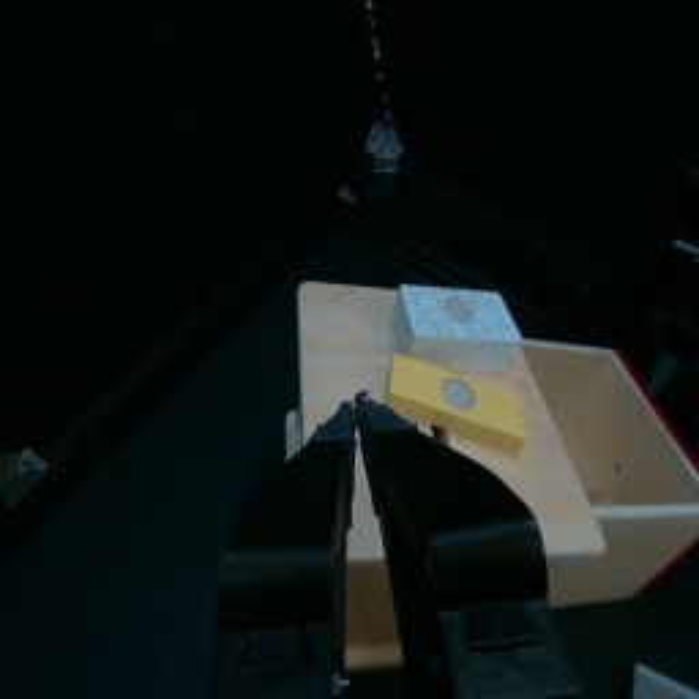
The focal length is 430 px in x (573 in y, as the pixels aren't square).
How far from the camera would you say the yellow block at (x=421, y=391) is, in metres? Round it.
0.22m
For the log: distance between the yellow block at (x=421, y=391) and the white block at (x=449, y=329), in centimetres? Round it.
4cm
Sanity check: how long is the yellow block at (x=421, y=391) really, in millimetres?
71mm
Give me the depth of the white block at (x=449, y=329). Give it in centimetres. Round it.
24cm
